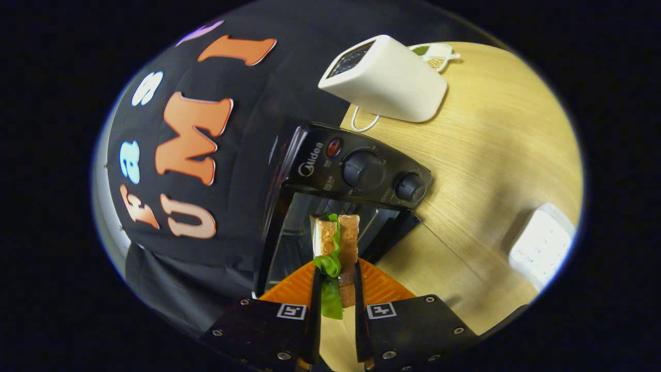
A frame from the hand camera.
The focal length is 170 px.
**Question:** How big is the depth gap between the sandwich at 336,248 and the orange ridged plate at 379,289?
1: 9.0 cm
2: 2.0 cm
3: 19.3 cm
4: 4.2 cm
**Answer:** 4: 4.2 cm

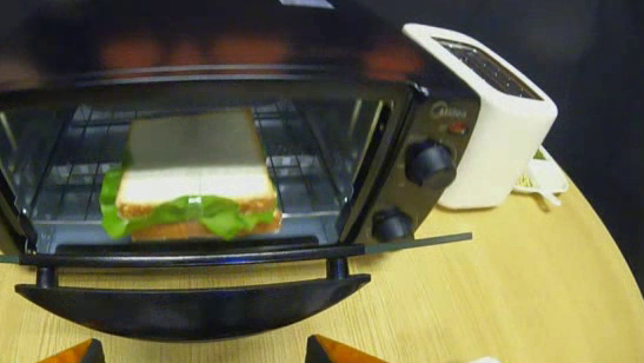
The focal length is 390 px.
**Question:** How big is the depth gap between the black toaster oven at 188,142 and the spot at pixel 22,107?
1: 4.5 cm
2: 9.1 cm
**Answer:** 2: 9.1 cm

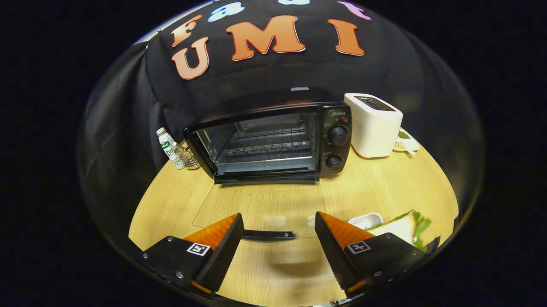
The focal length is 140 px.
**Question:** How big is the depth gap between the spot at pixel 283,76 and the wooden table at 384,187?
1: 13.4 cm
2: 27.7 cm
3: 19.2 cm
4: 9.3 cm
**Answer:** 2: 27.7 cm

